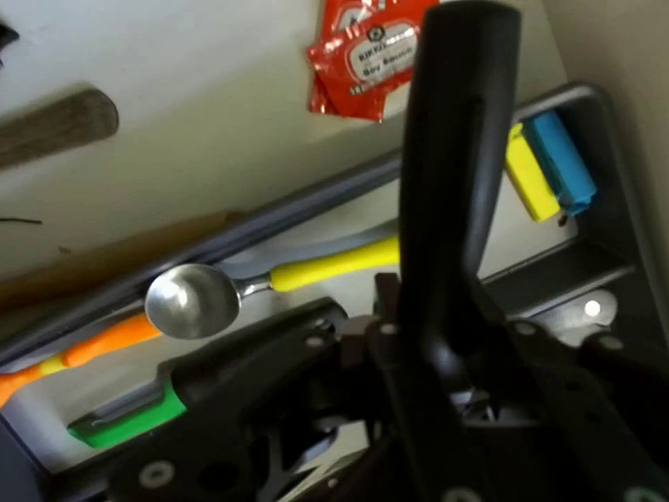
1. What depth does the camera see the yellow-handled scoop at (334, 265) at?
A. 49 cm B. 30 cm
B. 30 cm
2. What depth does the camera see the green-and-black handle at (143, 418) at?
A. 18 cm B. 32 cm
B. 32 cm
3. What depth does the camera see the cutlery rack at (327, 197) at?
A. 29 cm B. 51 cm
A. 29 cm
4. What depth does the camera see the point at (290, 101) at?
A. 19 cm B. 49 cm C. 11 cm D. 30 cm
D. 30 cm
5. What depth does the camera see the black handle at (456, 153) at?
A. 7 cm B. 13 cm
B. 13 cm
